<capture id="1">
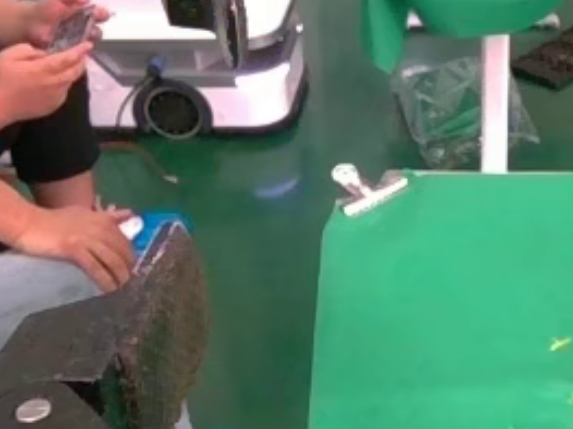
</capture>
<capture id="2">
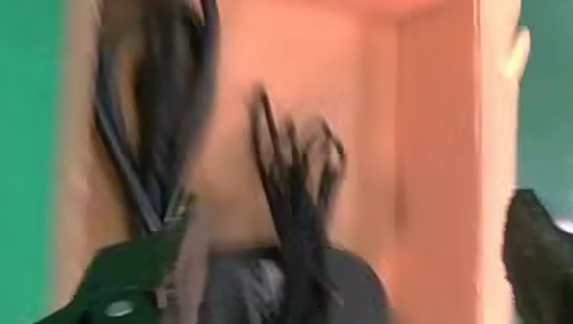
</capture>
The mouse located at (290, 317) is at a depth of 0.29 m.
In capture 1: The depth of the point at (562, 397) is 0.71 m.
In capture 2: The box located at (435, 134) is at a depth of 0.36 m.
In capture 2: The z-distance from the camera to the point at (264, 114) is 0.33 m.
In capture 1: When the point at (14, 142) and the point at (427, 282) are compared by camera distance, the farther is the point at (14, 142).
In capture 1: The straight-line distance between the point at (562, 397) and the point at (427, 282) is 0.18 m.
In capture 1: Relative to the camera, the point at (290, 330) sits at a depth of 2.13 m.
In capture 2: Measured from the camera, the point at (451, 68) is 0.36 m away.
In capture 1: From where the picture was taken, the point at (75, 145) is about 2.03 m away.
